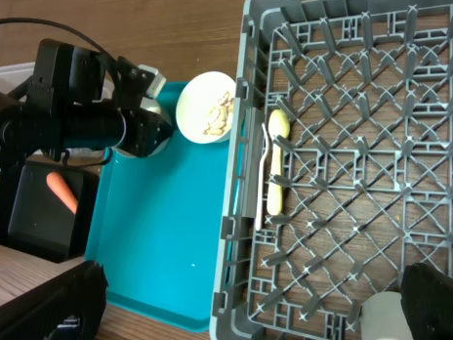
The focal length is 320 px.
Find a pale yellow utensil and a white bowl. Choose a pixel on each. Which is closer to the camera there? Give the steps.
Pale yellow utensil: pixel (278, 120), depth: about 46.6 cm
White bowl: pixel (209, 86), depth: about 56.0 cm
Comparison: 46.6 < 56.0
Answer: pale yellow utensil
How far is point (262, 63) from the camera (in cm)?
49.5
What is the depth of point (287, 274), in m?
0.446
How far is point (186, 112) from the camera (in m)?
0.558
